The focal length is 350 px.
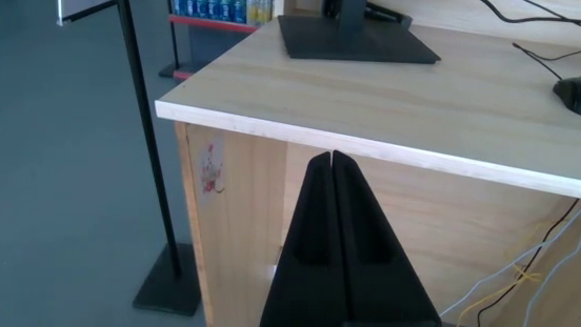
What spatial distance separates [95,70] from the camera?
2189 millimetres

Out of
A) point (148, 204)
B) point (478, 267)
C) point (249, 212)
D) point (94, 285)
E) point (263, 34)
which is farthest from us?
point (148, 204)

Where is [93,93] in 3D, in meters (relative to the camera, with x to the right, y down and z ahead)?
(-1.139, -0.406, 2.018)

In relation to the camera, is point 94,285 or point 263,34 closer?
point 263,34

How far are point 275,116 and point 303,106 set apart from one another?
3.9 cm

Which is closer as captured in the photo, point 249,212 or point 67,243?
point 249,212

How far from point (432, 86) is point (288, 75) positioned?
0.18m

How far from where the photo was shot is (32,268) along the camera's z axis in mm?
1218

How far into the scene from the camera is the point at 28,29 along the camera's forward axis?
2.65m

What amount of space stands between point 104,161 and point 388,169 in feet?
4.43

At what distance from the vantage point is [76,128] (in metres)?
1.79

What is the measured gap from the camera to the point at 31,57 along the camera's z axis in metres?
2.33

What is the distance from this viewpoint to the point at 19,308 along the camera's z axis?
1120 millimetres

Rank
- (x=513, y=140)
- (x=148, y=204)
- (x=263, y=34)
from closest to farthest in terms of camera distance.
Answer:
(x=513, y=140) < (x=263, y=34) < (x=148, y=204)

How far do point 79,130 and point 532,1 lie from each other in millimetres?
1931

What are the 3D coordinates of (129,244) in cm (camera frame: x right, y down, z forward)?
(-60.1, 30.6, 128.6)

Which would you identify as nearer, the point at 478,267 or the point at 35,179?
the point at 478,267

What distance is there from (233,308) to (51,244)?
3.313ft

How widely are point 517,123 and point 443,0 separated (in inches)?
16.12

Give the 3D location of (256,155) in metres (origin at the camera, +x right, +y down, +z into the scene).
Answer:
(-0.063, -0.015, 0.640)

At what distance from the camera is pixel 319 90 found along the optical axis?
1.211ft

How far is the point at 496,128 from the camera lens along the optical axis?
332mm

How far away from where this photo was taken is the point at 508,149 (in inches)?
11.66
